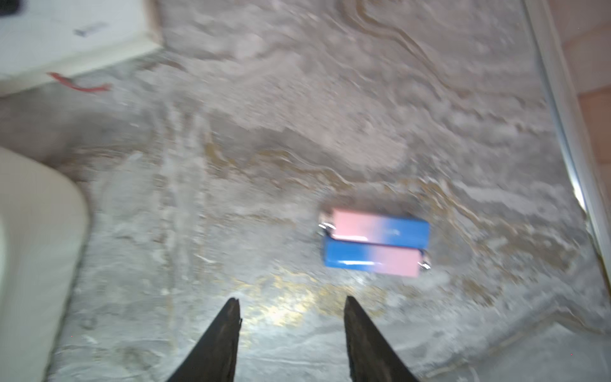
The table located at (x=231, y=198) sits 7 inches from the camera.
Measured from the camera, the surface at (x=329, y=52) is 7 inches away.
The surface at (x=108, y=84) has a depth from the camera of 7 inches.
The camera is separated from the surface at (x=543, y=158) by 7 inches.
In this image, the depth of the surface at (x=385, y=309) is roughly 7 inches.
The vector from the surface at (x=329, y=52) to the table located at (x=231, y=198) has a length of 5 inches.
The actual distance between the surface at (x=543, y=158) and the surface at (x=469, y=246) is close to 3 inches.
